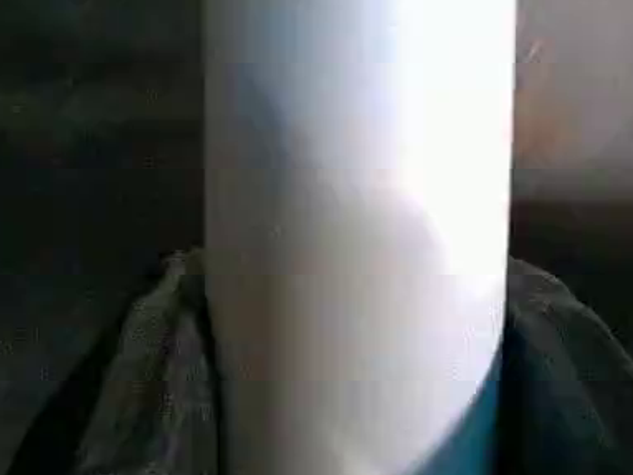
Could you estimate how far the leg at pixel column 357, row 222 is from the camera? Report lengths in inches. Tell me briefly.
About 3.0 inches from the camera.
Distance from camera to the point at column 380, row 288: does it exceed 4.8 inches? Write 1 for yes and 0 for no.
0
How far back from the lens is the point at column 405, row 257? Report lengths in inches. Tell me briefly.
Somewhere near 3.1 inches.
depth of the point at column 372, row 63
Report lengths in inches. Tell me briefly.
2.9 inches, roughly.
